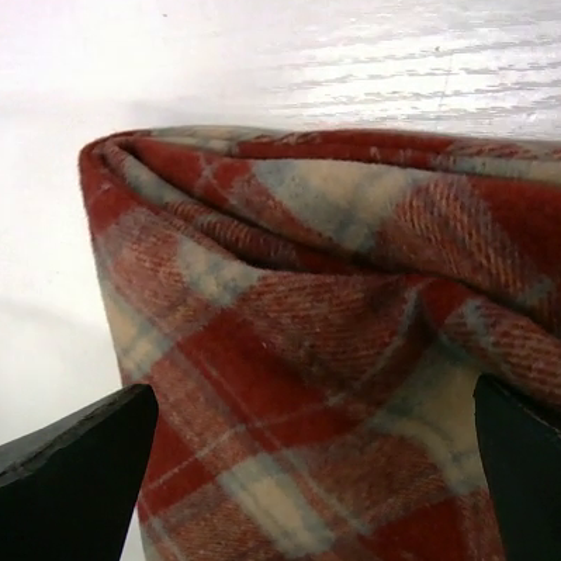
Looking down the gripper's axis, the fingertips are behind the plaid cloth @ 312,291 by 0.024 meters.
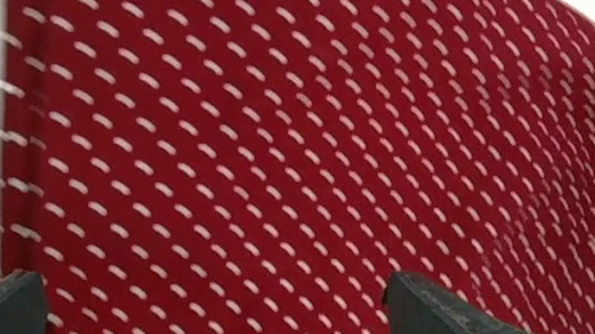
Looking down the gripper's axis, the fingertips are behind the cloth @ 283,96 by 0.126 meters.
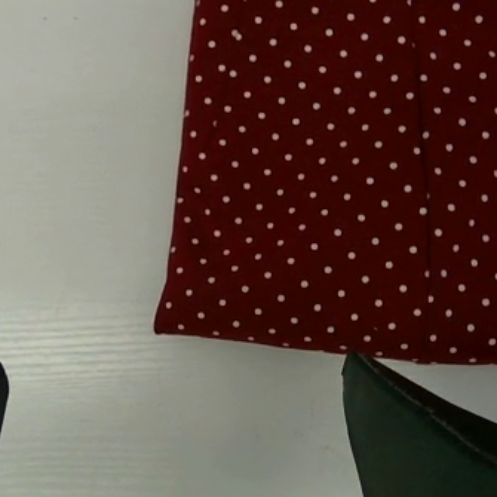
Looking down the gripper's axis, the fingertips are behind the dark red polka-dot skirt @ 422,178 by 0.137 meters.
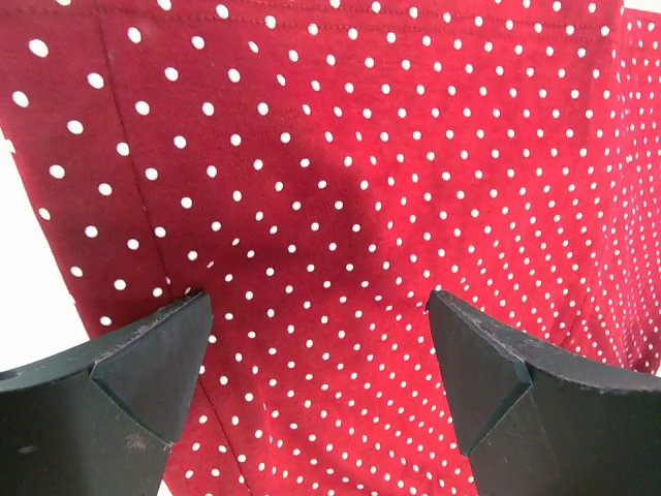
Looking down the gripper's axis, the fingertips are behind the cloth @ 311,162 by 0.034 meters.
